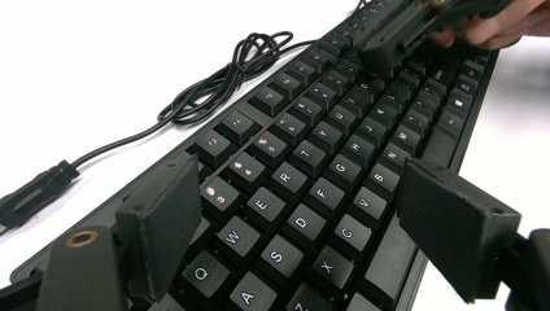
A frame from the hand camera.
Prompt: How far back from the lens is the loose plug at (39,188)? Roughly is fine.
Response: 13 cm

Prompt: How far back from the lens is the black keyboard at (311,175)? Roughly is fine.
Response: 14 cm

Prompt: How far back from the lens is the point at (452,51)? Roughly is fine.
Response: 24 cm

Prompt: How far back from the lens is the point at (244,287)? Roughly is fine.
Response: 11 cm

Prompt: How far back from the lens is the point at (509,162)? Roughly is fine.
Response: 19 cm

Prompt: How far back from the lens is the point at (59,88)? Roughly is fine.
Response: 18 cm

